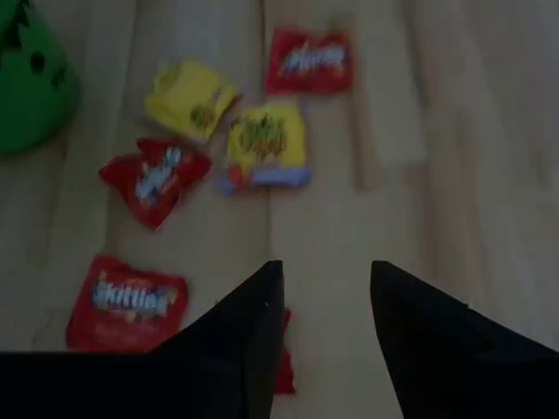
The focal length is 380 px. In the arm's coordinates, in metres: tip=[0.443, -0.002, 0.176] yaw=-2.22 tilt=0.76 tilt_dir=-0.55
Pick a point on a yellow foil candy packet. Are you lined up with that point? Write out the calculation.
Yellow foil candy packet: pixel (190, 100)
Spot straight below the gripper: (332, 332)
Error right in the picture ≈ -0.119 m
Error up in the picture ≈ 0.195 m
Picture right, in the arm's axes = (cos(yaw), sin(yaw)) = (cos(-2.22), sin(-2.22)) = (-0.605, -0.797)
Picture up, in the arm's axes = (-sin(yaw), cos(yaw)) = (0.797, -0.605)
Move = error right * picture right + error up * picture up = -0.119 * (-0.605, -0.797) + 0.195 * (0.797, -0.605) = (0.227, -0.023) m
Target = tip + move = (0.443, -0.002) + (0.227, -0.023) = (0.670, -0.025) m
Length of the move = sqrt(0.227^2 + (-0.023)^2) = 0.228 m
Lined up (within 0.02 m)? 0.228 >= 0.02, so no
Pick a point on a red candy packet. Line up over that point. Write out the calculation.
Red candy packet: pixel (309, 57)
Spot straight below the gripper: (332, 332)
Error right in the picture ≈ -0.013 m
Error up in the picture ≈ 0.242 m
Picture right, in the arm's axes = (cos(yaw), sin(yaw)) = (cos(-2.22), sin(-2.22)) = (-0.605, -0.797)
Picture up, in the arm's axes = (-sin(yaw), cos(yaw)) = (0.797, -0.605)
Move = error right * picture right + error up * picture up = -0.013 * (-0.605, -0.797) + 0.242 * (0.797, -0.605) = (0.201, -0.136) m
Target = tip + move = (0.443, -0.002) + (0.201, -0.136) = (0.644, -0.138) m
Length of the move = sqrt(0.201^2 + (-0.136)^2) = 0.243 m
Lined up already (within 0.02 m)? 0.243 >= 0.02, so no
